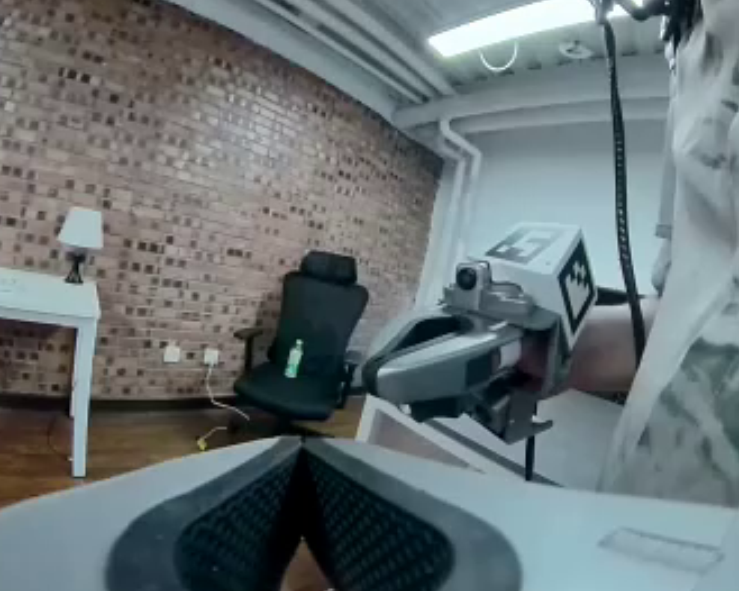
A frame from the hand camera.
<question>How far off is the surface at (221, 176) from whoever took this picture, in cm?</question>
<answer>Approximately 169.5 cm.</answer>
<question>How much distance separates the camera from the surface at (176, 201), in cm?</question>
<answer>Approximately 154.3 cm.</answer>
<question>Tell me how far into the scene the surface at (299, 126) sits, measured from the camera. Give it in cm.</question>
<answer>Approximately 199.9 cm.</answer>
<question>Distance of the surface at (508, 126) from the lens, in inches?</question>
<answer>Approximately 91.3 in.</answer>
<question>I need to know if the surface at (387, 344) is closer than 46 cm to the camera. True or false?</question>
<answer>True.</answer>
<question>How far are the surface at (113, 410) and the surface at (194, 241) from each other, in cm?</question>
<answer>Approximately 106.0 cm.</answer>
